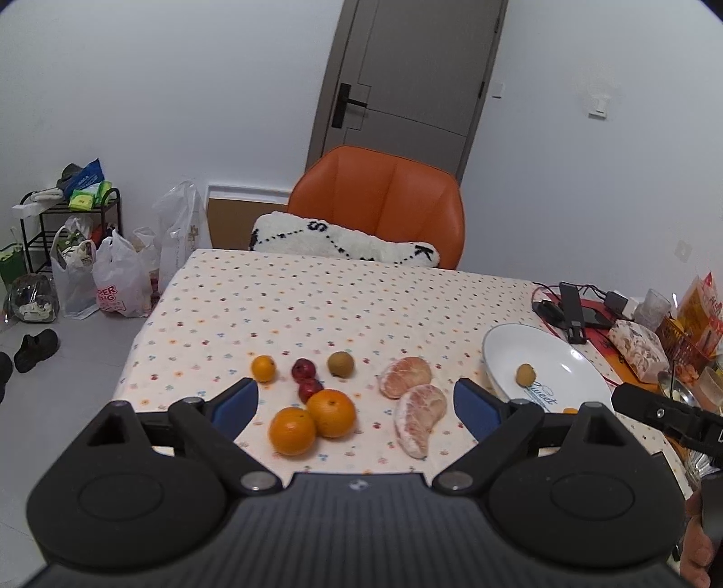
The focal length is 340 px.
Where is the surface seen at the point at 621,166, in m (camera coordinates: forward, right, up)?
(0.827, 0.916, 0.474)

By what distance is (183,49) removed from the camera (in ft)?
3.62

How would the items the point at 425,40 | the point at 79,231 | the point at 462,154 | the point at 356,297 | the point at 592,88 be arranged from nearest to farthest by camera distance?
the point at 356,297
the point at 592,88
the point at 79,231
the point at 425,40
the point at 462,154

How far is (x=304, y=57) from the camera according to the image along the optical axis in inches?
50.87

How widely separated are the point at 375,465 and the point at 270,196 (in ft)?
5.27

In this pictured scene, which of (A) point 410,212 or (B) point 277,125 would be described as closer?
(A) point 410,212

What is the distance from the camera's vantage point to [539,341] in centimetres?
43.2

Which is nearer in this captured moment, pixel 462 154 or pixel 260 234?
pixel 260 234

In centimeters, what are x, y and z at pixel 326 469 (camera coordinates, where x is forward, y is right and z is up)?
(24.7, -2.6, -13.4)

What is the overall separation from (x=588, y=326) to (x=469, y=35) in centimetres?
168.7

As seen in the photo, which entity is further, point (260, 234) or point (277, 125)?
point (277, 125)

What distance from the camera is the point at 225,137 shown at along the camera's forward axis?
1428mm

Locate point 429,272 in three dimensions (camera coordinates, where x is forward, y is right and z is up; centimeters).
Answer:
(62.2, 13.5, 5.7)

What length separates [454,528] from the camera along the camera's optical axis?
0.05 meters

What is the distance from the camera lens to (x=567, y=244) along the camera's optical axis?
3.643 ft

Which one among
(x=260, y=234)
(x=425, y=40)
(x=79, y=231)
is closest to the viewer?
(x=260, y=234)

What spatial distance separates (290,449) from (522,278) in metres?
1.38

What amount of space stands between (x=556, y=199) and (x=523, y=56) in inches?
32.74

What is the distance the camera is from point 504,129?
4.692ft

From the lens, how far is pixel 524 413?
0.09 meters

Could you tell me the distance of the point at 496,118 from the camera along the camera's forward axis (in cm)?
148.2

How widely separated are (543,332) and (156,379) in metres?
0.49

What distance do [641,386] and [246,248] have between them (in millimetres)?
1704
